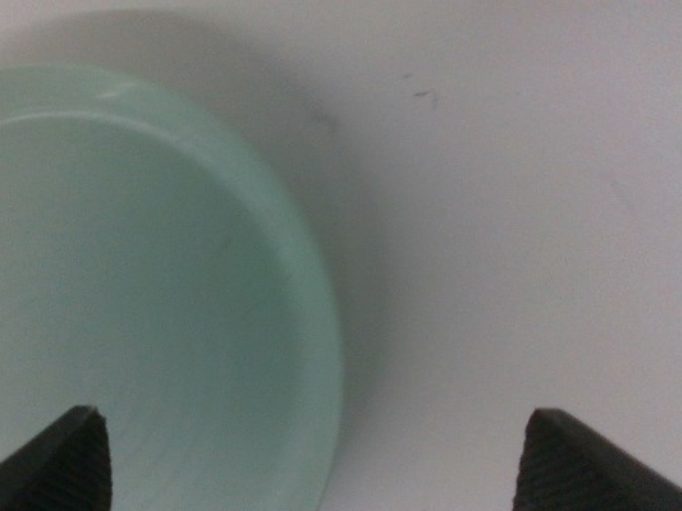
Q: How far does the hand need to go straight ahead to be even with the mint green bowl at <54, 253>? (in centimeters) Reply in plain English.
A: The remaining forward travel before the fingers are even with the mint green bowl at <54, 253> is 11.3 cm.
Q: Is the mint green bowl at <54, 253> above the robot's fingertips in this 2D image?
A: Yes.
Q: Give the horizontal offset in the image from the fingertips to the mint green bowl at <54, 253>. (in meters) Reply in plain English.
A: The side offset from the fingertips to the mint green bowl at <54, 253> works out to 0.080 m left.
